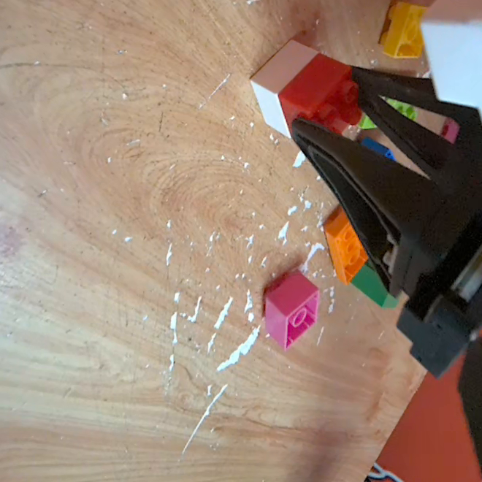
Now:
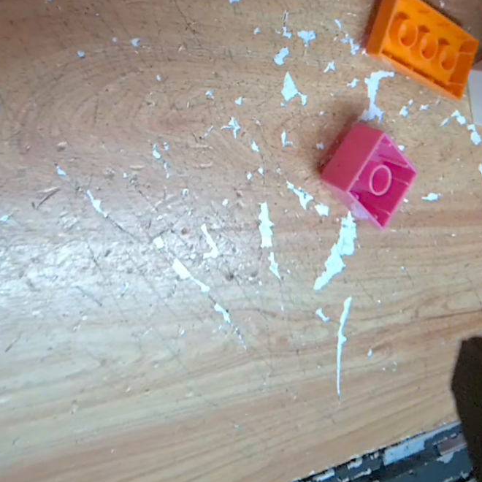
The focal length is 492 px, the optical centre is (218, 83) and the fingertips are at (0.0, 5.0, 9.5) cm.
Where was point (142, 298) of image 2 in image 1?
[146, 330]
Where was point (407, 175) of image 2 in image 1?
[310, 321]
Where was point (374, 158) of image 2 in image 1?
[306, 303]
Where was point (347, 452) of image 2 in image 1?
out of view
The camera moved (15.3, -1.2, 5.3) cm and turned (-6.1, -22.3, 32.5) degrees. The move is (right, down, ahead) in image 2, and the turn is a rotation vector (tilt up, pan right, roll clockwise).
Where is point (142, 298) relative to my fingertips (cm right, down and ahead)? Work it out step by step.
Same point in image 1: (146, 330)
Lens distortion: small
With the camera's turn undone = (146, 330) rotated by (6.1, 22.3, -32.5) degrees = (465, 230)
Parallax in x = 465 − 142 = 323 px
Pixels from centre = 465 − 218 = 247 px
Depth = (focal length × move right − pixels from centre × move ahead) ÷ parallax = (492 × 15.3 − 247 × 5.3) ÷ 323 = (7527.6 − 1309.1) ÷ 323 = 6218.5 ÷ 323 = 19.3 cm
Right of the camera ≈ -3.0 cm
Down from the camera ≈ 7.9 cm
Offset = (right, down, depth) − fingertips = (-3.0, 7.9, 19.3) − (0.0, 5.0, 9.5) = (-3.0, 2.9, 9.8) cm
Would closing now pinch that exact spot? no
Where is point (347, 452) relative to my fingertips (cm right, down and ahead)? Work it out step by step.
Same point in image 1: out of view, so can't triangulate
Depth ≈ 26.6 cm
Right of the camera ≈ 7.0 cm
Down from the camera ≈ 18.7 cm
Offset = (right, down, depth) − fingertips = (7.0, 18.7, 26.6) − (0.0, 5.0, 9.5) = (7.0, 13.7, 17.1) cm
Would closing now pinch that exact spot? no
